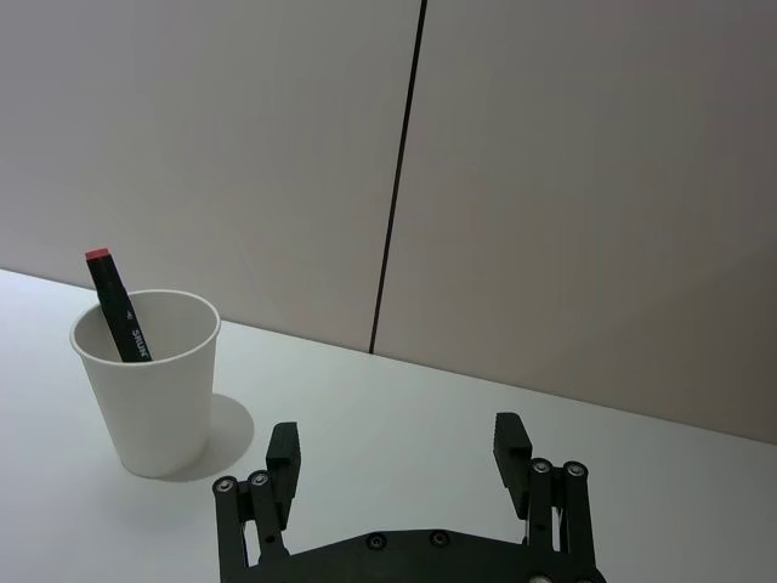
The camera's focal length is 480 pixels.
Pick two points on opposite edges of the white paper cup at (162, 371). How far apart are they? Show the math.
Physical size ≈ 12.9 cm
Opposite edges: (130, 293), (197, 455)
Apparent size = √((197 − 130)² + (455 − 293)²) = 175 px
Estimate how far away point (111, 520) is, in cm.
32.4
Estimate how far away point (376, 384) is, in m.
0.46
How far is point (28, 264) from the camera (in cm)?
53.3
